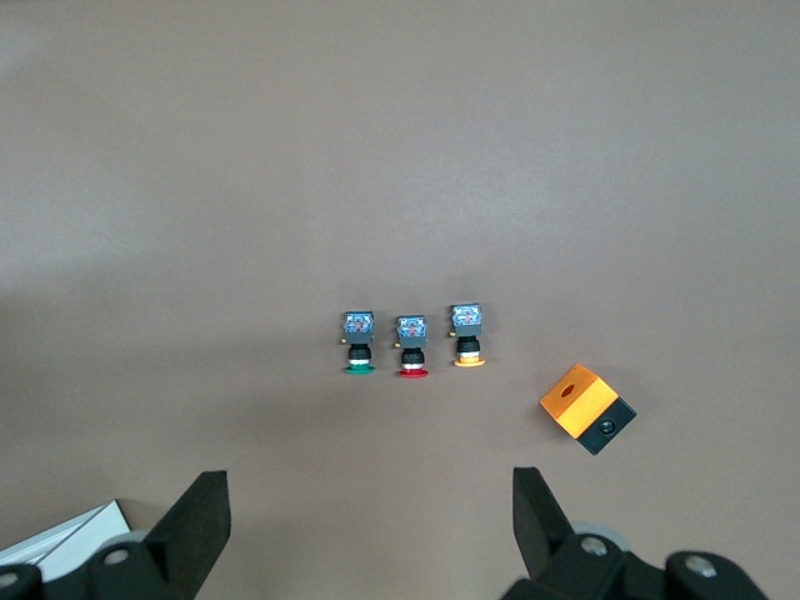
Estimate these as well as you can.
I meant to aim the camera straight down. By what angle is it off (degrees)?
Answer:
around 6°
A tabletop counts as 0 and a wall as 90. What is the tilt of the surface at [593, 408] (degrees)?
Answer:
around 4°
